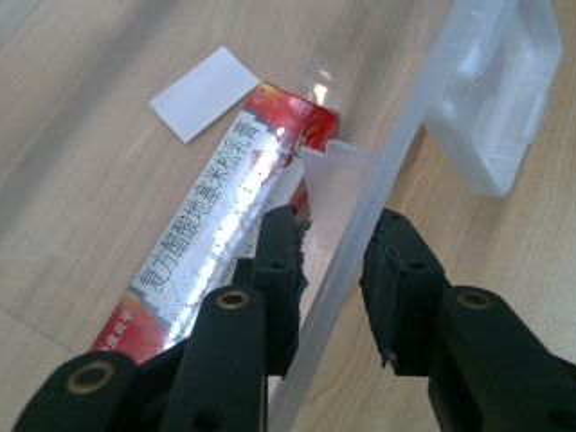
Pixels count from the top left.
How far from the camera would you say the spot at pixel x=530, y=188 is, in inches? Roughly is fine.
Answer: I'd say 7 inches.
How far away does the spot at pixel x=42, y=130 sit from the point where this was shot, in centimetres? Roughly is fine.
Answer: It's about 21 centimetres away.
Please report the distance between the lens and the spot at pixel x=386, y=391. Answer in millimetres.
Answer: That's 161 millimetres.
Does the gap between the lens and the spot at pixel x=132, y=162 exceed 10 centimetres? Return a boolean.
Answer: True
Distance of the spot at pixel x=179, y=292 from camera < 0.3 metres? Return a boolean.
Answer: True
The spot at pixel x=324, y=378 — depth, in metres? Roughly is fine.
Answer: I'd estimate 0.16 metres.
